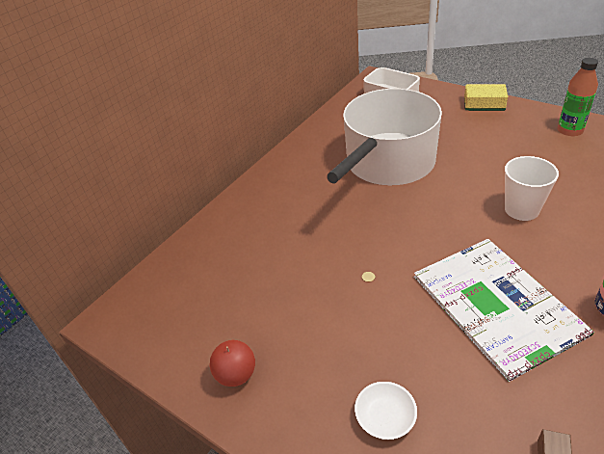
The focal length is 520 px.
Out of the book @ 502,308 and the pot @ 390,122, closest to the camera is the book.
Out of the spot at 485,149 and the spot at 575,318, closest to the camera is the spot at 575,318.
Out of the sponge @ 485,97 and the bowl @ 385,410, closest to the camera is the bowl.
